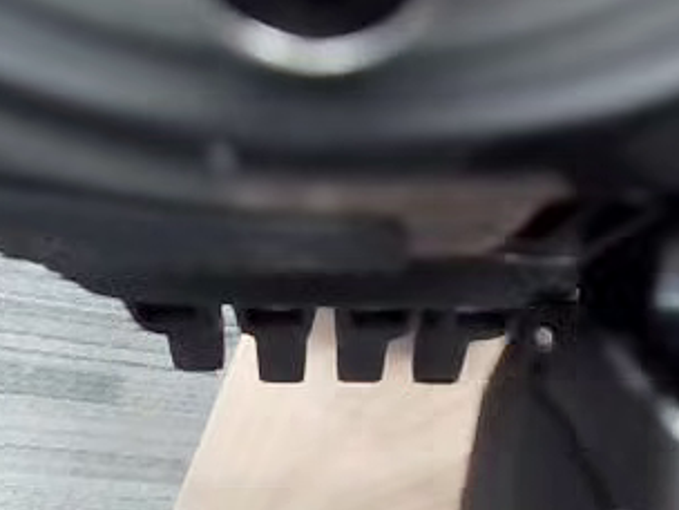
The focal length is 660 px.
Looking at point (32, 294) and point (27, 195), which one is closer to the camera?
point (27, 195)

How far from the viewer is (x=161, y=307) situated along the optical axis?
105 millimetres

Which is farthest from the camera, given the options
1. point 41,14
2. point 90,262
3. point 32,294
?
point 32,294

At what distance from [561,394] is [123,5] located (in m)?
0.046

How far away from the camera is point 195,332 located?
0.114m

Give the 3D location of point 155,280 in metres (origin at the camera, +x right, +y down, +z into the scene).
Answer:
(-0.022, 0.003, 0.080)

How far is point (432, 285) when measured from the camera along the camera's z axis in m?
0.080

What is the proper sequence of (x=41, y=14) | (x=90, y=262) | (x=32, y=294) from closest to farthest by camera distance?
(x=41, y=14), (x=90, y=262), (x=32, y=294)

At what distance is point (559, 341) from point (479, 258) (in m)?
0.015

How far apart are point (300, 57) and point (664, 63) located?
0.084 feet

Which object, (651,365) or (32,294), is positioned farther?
(32,294)

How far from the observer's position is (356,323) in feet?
0.351

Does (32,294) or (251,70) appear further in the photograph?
(32,294)

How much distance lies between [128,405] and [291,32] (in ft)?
1.935

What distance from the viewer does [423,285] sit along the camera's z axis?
0.080 meters

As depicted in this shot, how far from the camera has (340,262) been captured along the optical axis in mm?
70

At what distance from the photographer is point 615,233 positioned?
0.063 m

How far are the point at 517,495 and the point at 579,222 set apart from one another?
26 mm

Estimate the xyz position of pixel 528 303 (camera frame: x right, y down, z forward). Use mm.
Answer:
(21, 6, 74)

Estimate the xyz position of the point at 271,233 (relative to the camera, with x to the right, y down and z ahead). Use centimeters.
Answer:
(-0.6, -0.2, 6.2)

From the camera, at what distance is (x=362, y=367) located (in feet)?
0.399

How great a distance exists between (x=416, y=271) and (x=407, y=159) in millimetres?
25

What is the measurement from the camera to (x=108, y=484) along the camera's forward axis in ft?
1.803
